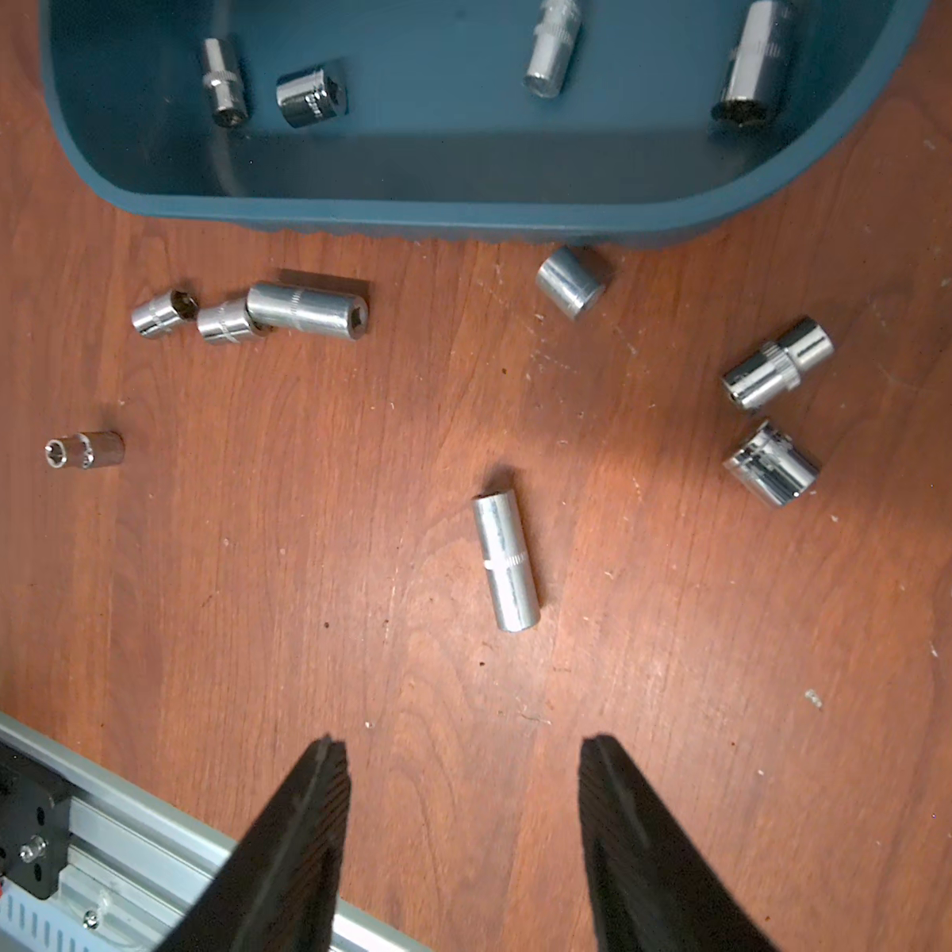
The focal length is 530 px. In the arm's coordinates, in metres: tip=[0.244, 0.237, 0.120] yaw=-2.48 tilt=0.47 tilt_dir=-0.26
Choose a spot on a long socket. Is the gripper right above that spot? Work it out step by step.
Long socket: at (505, 562)
Spot straight below the gripper: (565, 589)
Error right in the image ≈ -0.020 m
Error up in the image ≈ 0.012 m
Image right, in the arm's axes = (cos(yaw), sin(yaw)) = (cos(-2.48), sin(-2.48)) = (-0.789, -0.614)
Image up, in the arm's axes = (-sin(yaw), cos(yaw)) = (0.614, -0.789)
Move = error right × image right + error up × image up = -0.020 × (-0.789, -0.614) + 0.012 × (0.614, -0.789) = (0.023, 0.003) m
Target = tip + move = (0.244, 0.237) + (0.023, 0.003) = (0.267, 0.240) m
Distance to move = √(0.023² + 0.003²) = 0.023 m
Lined up (within 0.02 m)? 0.023 ≥ 0.02, so no
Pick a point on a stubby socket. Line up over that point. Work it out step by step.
Stubby socket: at (572, 282)
Spot straight below the gripper: (565, 589)
Error right in the image ≈ 0.003 m
Error up in the image ≈ 0.102 m
Image right, in the arm's axes = (cos(yaw), sin(yaw)) = (cos(-2.48), sin(-2.48)) = (-0.789, -0.614)
Image up, in the arm's axes = (-sin(yaw), cos(yaw)) = (0.614, -0.789)
Move = error right × image right + error up × image up = 0.003 × (-0.789, -0.614) + 0.102 × (0.614, -0.789) = (0.060, -0.082) m
Target = tip + move = (0.244, 0.237) + (0.060, -0.082) = (0.304, 0.155) m
Distance to move = √(0.060² + (-0.082)²) = 0.102 m
Lined up before the move (within 0.02 m)? 0.102 ≥ 0.02, so no
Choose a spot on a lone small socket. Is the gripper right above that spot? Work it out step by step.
Lone small socket: at (83, 451)
Spot straight below the gripper: (565, 589)
Error right in the image ≈ -0.223 m
Error up in the image ≈ 0.044 m
Image right, in the arm's axes = (cos(yaw), sin(yaw)) = (cos(-2.48), sin(-2.48)) = (-0.789, -0.614)
Image up, in the arm's axes = (-sin(yaw), cos(yaw)) = (0.614, -0.789)
Move = error right × image right + error up × image up = -0.223 × (-0.789, -0.614) + 0.044 × (0.614, -0.789) = (0.203, 0.102) m
Target = tip + move = (0.244, 0.237) + (0.203, 0.102) = (0.447, 0.339) m
Distance to move = √(0.203² + 0.102²) = 0.227 m
Lined up (within 0.02 m)? 0.227 ≥ 0.02, so no
